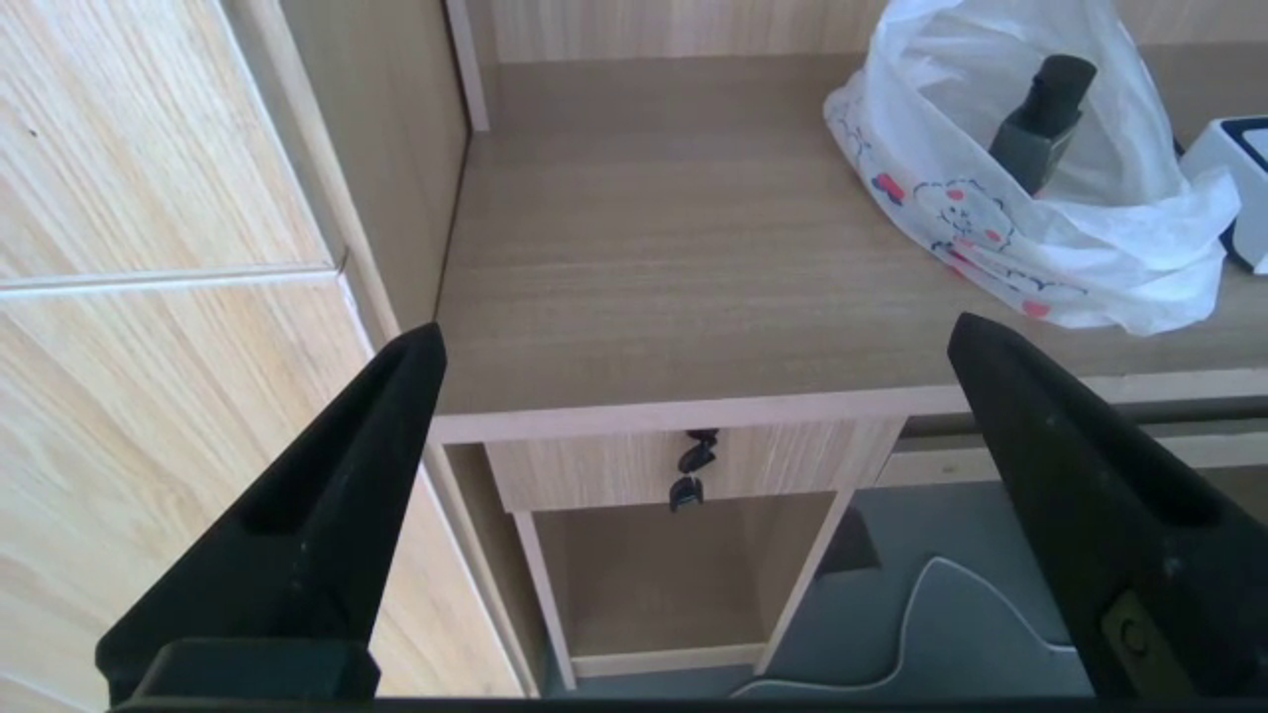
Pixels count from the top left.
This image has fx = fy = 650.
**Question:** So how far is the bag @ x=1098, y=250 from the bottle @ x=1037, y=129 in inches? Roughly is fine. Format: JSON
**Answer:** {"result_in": 4}

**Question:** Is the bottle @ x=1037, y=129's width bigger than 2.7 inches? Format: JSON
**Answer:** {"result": false}

